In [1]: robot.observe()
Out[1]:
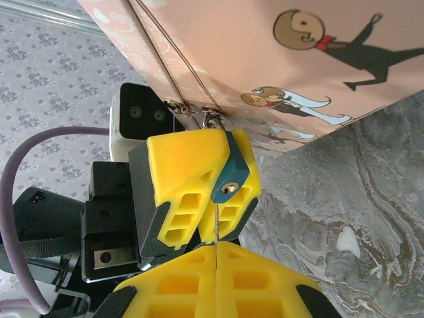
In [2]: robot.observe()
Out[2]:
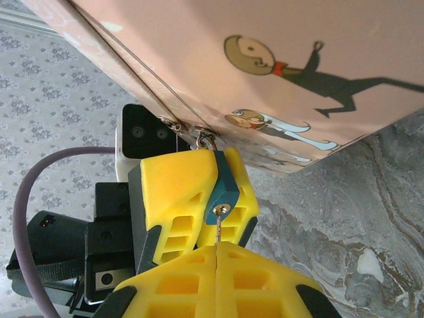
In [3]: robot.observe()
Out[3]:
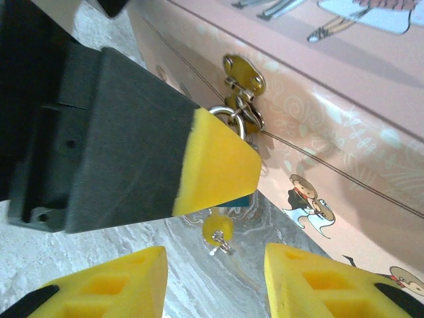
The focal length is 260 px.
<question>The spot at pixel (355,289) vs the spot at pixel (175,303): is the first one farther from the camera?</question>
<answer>No</answer>
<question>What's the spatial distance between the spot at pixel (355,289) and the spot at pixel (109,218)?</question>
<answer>Close to 67 mm.</answer>
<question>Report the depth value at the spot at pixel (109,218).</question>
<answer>About 76 mm from the camera.</answer>
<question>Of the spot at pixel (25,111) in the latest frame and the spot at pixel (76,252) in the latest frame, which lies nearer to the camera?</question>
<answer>The spot at pixel (25,111) in the latest frame, I think.</answer>
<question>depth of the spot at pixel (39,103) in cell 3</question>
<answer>It's 74 mm away.</answer>
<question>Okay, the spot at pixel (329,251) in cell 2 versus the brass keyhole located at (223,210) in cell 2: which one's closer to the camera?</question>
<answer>The closer one is the brass keyhole located at (223,210) in cell 2.</answer>
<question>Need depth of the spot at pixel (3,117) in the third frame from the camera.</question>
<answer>That's 65 mm.</answer>
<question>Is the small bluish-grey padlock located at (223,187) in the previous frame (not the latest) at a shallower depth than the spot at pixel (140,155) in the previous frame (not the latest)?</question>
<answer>Yes</answer>
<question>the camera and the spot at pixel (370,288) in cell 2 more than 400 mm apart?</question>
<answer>No</answer>
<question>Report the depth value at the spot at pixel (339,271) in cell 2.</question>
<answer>Roughly 192 mm.</answer>
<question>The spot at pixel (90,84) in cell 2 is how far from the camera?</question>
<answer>725 mm, roughly.</answer>
